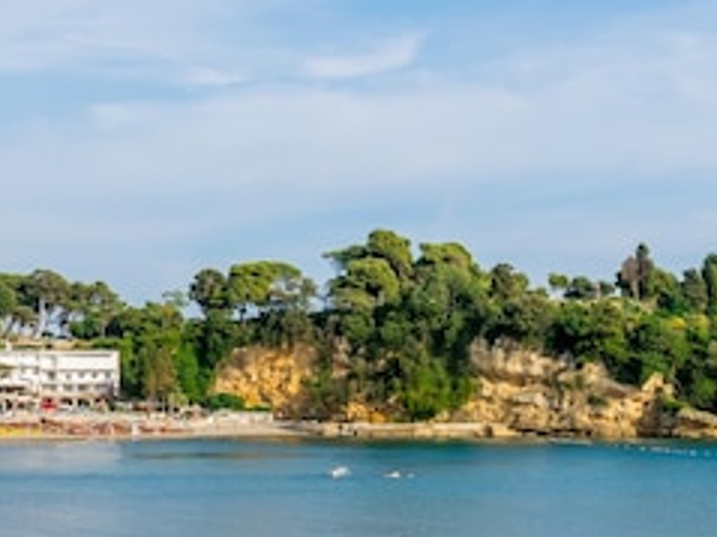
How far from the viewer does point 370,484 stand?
71803mm

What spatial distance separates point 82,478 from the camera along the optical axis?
248 ft

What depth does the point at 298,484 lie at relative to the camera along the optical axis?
2792 inches

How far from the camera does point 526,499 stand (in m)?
61.0

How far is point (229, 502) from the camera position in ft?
190
